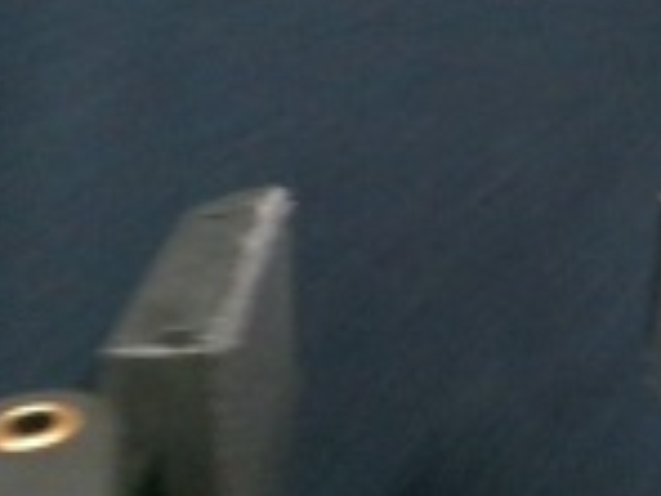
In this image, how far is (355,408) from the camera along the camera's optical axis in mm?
157

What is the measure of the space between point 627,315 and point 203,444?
10.9 cm

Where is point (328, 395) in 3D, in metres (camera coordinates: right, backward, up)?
(0.000, -0.158, -0.024)

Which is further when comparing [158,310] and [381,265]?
[381,265]

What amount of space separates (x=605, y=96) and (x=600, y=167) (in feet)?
0.062

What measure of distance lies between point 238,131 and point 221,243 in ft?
0.297

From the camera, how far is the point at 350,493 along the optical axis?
149 millimetres

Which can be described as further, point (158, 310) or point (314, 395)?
point (314, 395)

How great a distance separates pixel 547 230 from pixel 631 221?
18mm

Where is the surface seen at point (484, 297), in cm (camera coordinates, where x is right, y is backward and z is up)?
(2.8, -17.1, -0.9)

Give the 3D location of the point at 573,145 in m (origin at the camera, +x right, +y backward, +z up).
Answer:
(0.049, -0.192, 0.020)

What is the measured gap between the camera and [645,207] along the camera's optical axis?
0.185 meters

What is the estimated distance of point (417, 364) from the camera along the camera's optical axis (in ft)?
0.534

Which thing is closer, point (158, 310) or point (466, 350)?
point (158, 310)

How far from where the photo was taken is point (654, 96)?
201mm

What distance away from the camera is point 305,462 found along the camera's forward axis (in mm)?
151

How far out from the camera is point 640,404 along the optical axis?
0.528ft

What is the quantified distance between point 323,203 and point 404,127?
0.082 feet

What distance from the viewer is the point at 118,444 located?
0.074 m

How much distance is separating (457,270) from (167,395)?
10.0 centimetres

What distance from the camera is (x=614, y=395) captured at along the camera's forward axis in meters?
0.162
